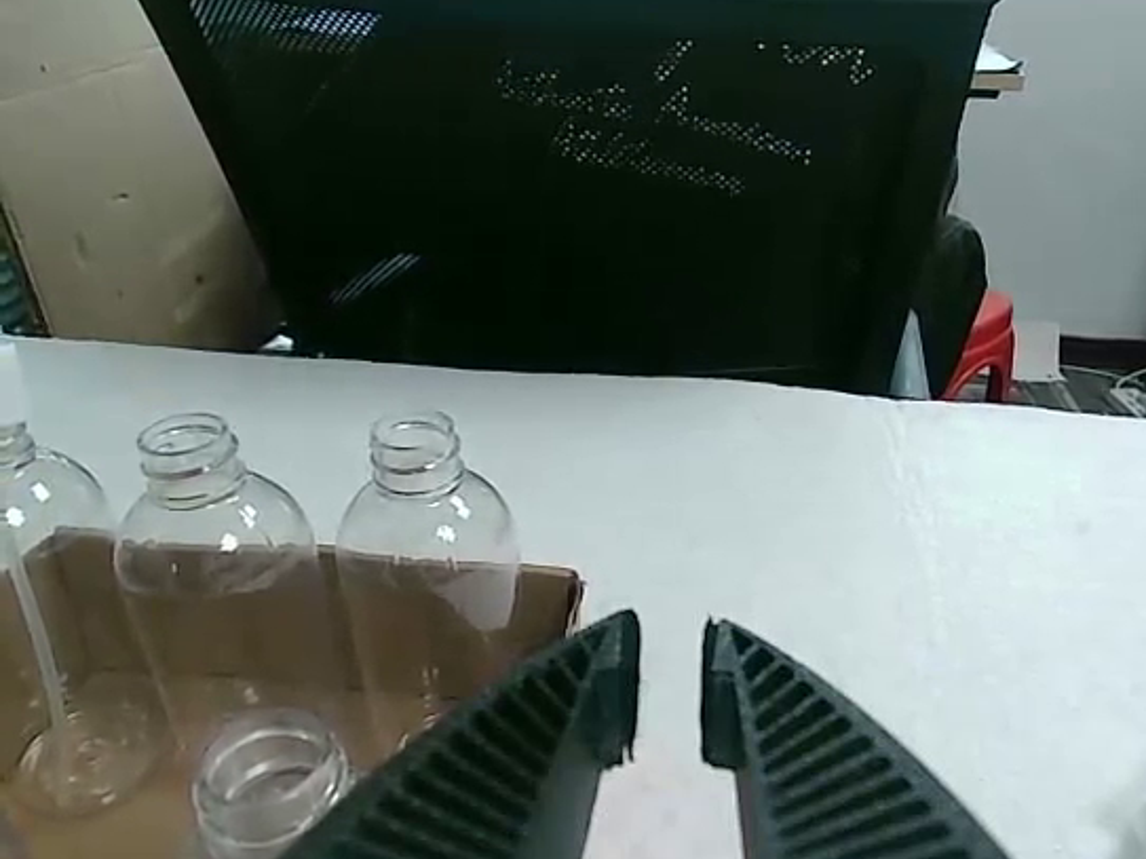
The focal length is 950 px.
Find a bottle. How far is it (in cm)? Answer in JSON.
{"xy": [429, 558], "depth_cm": 21.3}
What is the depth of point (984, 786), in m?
0.282
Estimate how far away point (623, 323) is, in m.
0.673
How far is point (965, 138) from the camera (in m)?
2.208
